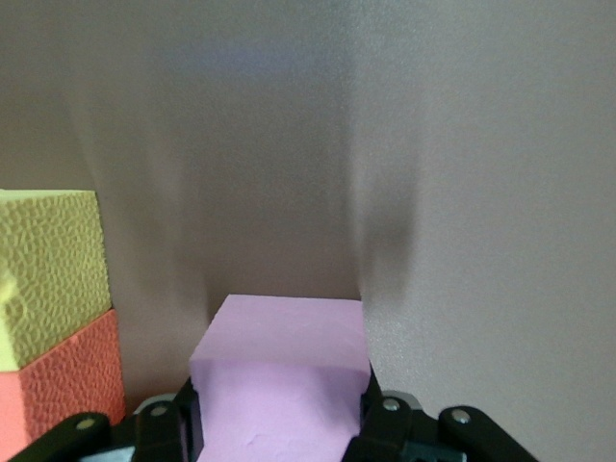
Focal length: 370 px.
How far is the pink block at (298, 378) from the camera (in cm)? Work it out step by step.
Physical size: about 5.8 cm
Edges: (192, 378), (369, 378)
Size in pixels = 369 - 192 = 177 px
Depth = focal length * physical size / size in pixels = 370 * 5.8 / 177 = 12.1 cm
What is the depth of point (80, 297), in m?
0.160
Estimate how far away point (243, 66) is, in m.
0.160
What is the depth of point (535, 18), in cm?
15.2
